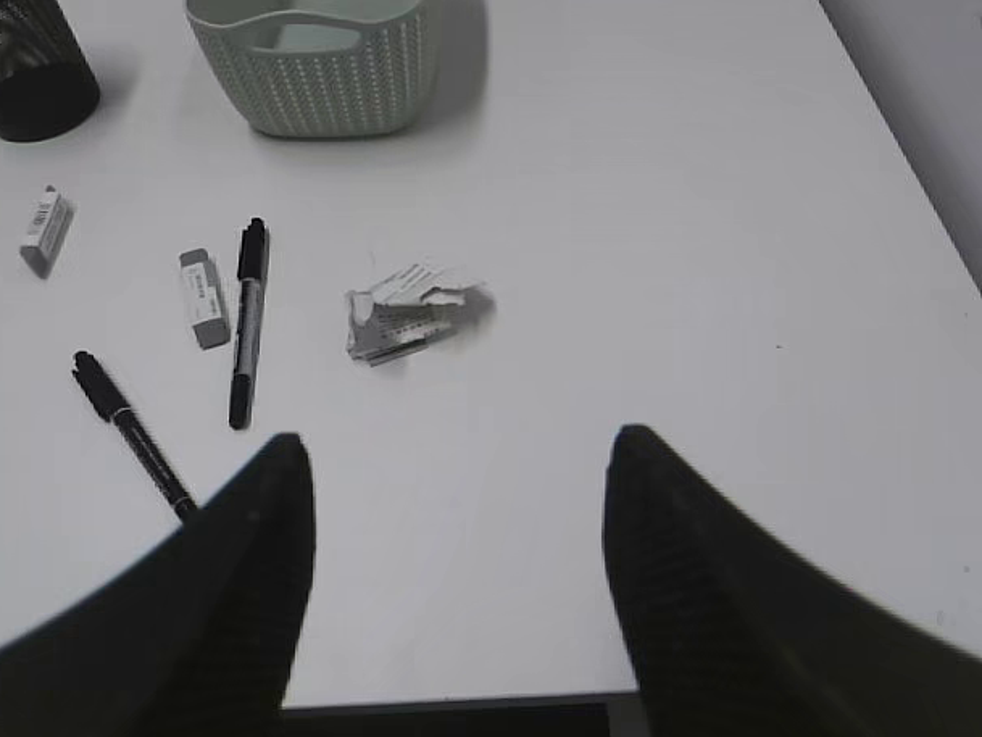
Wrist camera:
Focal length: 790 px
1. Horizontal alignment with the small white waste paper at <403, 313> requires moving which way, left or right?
left
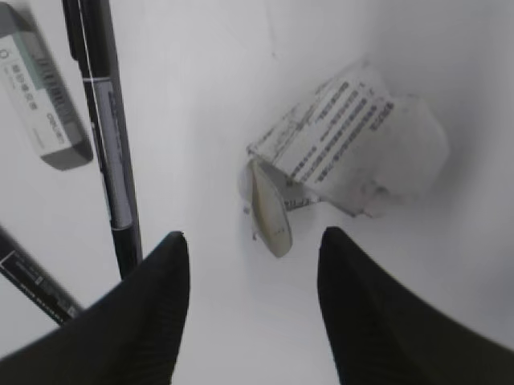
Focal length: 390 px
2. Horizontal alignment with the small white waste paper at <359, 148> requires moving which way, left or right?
right
